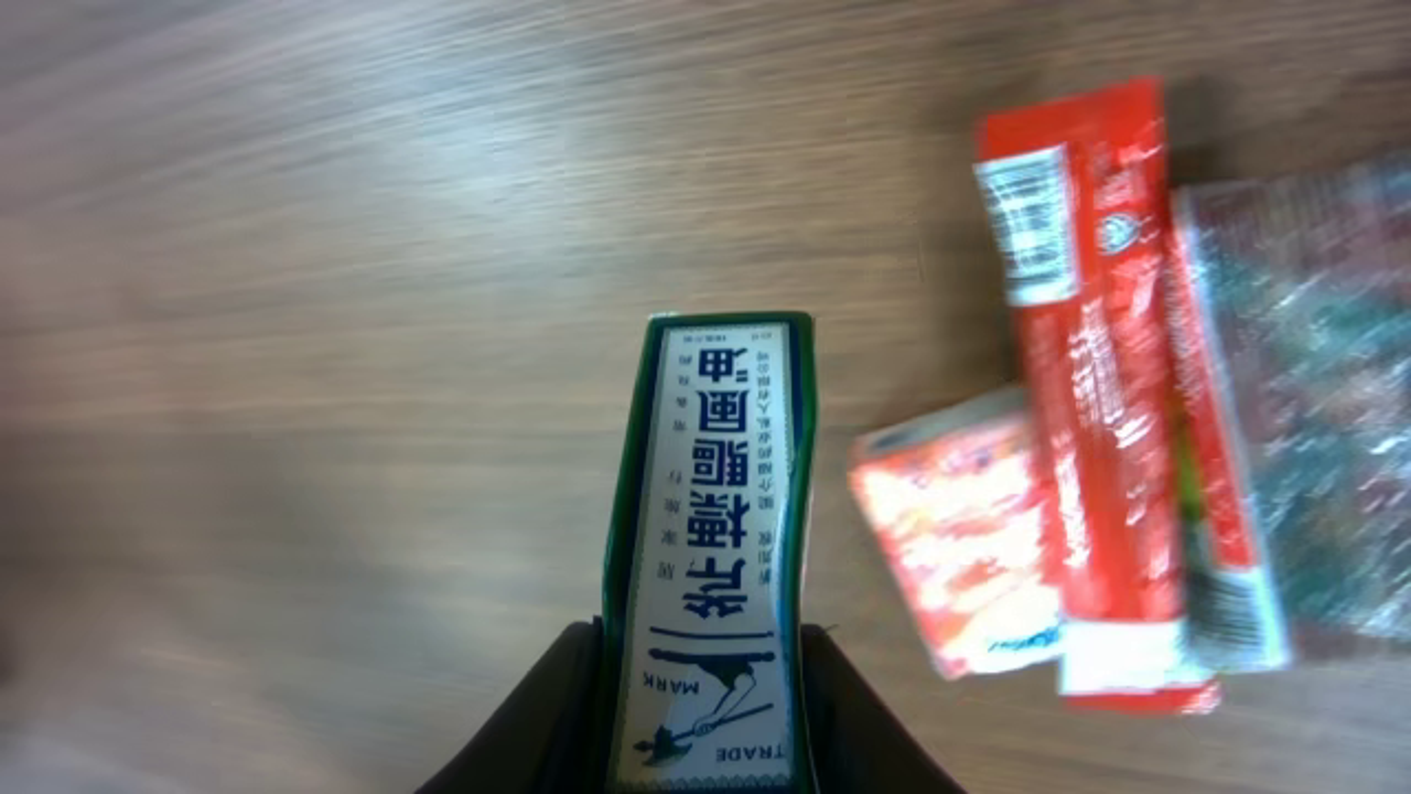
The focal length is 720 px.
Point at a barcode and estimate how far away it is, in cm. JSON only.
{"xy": [1021, 179], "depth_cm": 16.0}
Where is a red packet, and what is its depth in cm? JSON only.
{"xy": [1070, 173], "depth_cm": 15.6}
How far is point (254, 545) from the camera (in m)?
0.34
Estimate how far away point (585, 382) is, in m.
0.24
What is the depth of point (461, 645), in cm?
31.7
